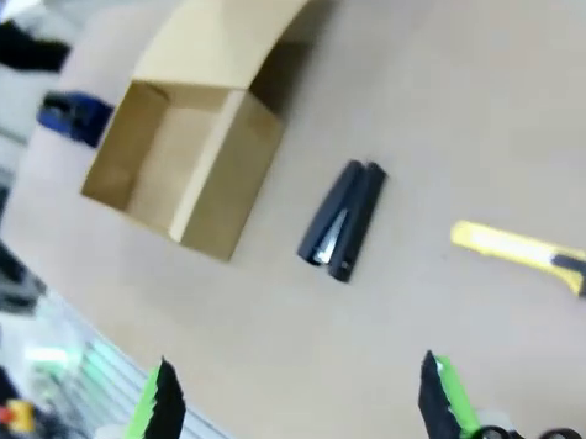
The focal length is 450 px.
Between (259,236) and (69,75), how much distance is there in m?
0.725

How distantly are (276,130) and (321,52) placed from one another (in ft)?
0.409

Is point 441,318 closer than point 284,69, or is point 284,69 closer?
point 441,318

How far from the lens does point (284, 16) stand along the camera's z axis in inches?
19.89

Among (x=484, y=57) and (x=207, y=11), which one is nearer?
(x=484, y=57)

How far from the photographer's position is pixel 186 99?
0.604 metres

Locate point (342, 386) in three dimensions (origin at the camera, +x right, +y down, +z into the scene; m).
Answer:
(0.048, 0.163, 0.417)

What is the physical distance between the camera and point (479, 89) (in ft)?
1.415

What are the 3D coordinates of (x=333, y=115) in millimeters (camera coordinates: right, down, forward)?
(47, -122, 514)

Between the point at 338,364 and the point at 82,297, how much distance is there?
46.3 centimetres

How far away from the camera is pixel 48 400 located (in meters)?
0.818

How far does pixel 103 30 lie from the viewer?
90.5 centimetres

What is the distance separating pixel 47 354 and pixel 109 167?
0.485 m

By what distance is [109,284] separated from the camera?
645 mm

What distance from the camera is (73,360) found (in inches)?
33.32

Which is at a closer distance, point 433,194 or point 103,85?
point 433,194

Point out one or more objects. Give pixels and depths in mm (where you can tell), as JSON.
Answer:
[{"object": "stapler", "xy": [343, 217], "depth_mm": 441}, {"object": "box", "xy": [195, 141]}, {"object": "knife", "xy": [527, 255], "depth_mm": 362}]

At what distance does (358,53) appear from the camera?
0.523 m
